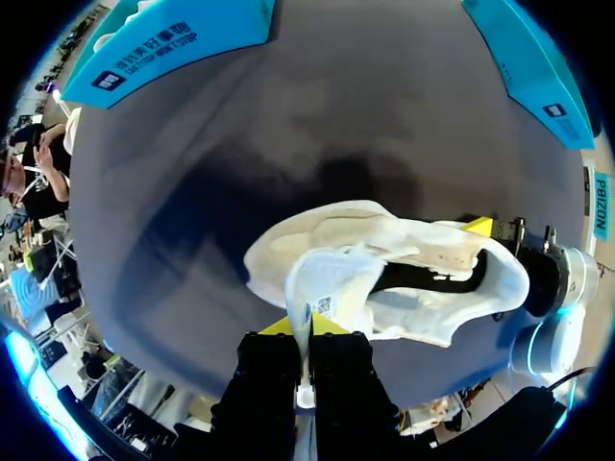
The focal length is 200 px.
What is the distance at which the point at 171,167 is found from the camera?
0.21 meters

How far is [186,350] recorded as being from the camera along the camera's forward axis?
0.28 meters

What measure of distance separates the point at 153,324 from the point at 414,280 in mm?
426

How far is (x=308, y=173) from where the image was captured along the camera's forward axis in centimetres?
20.7

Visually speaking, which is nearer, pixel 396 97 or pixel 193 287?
pixel 396 97

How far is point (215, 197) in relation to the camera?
0.22 m

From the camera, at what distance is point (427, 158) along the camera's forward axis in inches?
7.59

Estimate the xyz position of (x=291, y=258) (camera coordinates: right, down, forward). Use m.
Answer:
(-0.012, 0.019, 0.164)

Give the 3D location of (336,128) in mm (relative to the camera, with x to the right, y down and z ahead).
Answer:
(33, -114, 195)

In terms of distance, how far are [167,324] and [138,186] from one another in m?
0.23

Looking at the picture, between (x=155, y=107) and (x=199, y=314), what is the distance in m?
0.32

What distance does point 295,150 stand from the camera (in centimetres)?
20.3

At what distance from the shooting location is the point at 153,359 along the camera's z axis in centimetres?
30.1

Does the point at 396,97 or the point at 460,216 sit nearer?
the point at 396,97

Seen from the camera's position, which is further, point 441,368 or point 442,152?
point 441,368

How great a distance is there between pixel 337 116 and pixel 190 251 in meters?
0.24

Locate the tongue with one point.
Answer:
(332,289)

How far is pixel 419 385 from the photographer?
0.873 ft
